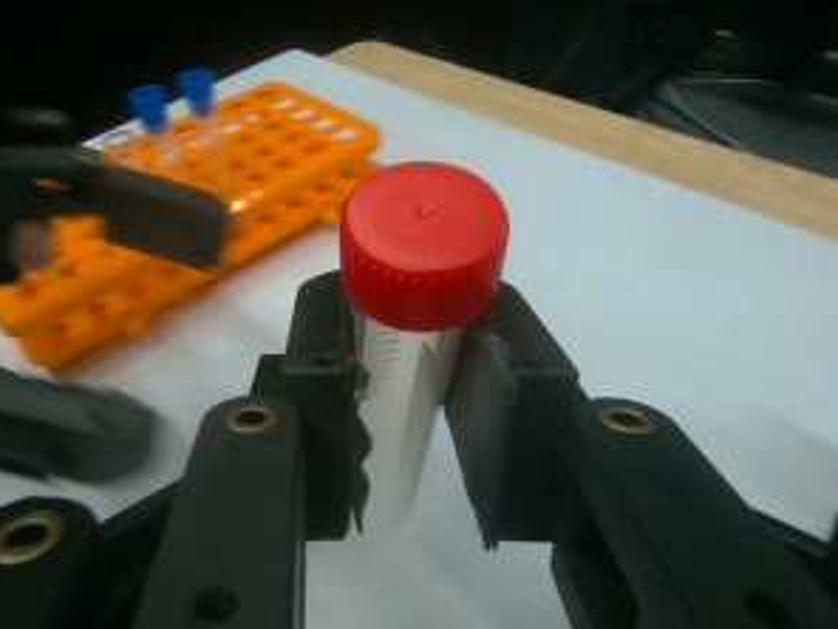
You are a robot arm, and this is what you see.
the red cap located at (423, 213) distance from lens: 7.9 cm
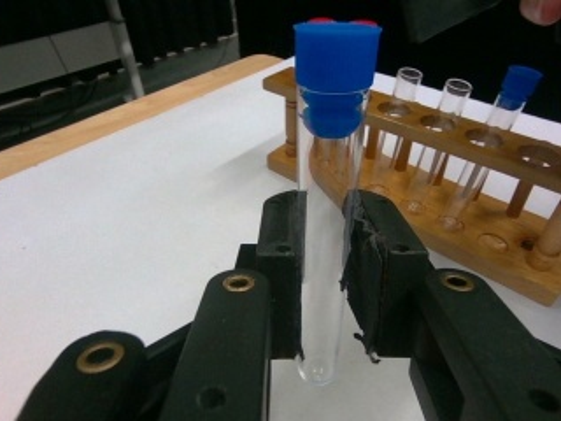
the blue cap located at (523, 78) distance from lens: 19.7 cm
